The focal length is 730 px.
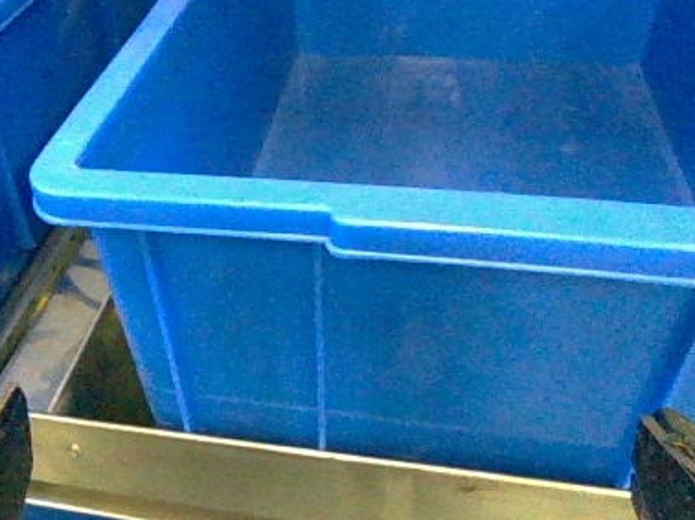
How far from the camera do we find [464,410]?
330mm

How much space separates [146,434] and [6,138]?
0.724 ft

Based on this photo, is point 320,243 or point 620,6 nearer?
point 320,243

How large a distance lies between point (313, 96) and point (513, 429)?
418mm

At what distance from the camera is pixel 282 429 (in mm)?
364

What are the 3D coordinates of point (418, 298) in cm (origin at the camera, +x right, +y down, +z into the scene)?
(2.6, 1.5, 28.1)

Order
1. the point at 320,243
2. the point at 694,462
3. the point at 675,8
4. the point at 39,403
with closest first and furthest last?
the point at 694,462 < the point at 320,243 < the point at 39,403 < the point at 675,8

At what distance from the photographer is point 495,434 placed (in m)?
0.340

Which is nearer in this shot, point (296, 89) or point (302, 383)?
point (302, 383)

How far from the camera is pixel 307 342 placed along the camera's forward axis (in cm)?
31.3

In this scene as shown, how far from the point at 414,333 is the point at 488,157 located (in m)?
0.330

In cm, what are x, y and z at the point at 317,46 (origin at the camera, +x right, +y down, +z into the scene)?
(-3.1, -21.2, 72.9)

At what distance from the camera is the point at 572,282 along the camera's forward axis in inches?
10.34

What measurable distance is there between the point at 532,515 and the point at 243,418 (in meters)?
0.140

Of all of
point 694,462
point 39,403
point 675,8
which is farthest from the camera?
point 675,8

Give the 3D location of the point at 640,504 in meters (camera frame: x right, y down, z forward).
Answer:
(0.040, 0.034, 0.105)

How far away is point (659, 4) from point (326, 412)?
51.9 cm

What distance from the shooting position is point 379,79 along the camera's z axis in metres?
0.694

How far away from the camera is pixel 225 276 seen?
288mm

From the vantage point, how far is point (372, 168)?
23.00 inches

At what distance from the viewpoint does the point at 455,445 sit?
13.80 inches

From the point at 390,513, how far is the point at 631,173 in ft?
1.160
